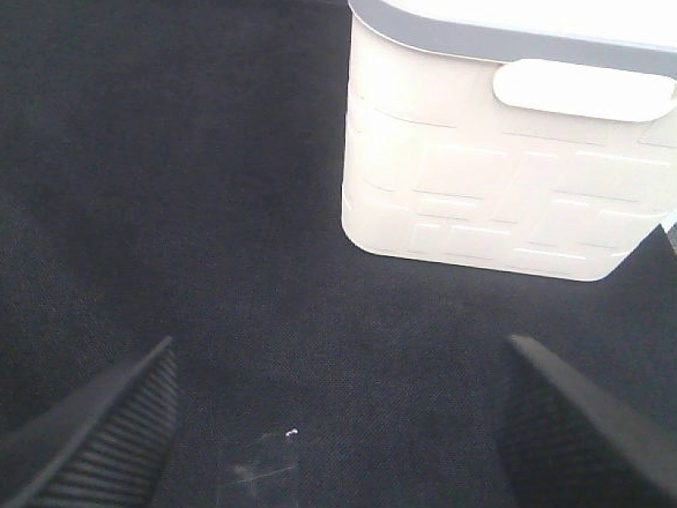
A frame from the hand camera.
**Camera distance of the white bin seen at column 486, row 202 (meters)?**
about 0.372 meters

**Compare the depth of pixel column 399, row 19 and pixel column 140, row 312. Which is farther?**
pixel column 140, row 312

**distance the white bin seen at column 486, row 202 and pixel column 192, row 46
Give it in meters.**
about 0.353 meters

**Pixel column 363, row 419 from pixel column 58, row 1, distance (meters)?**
about 0.520 meters

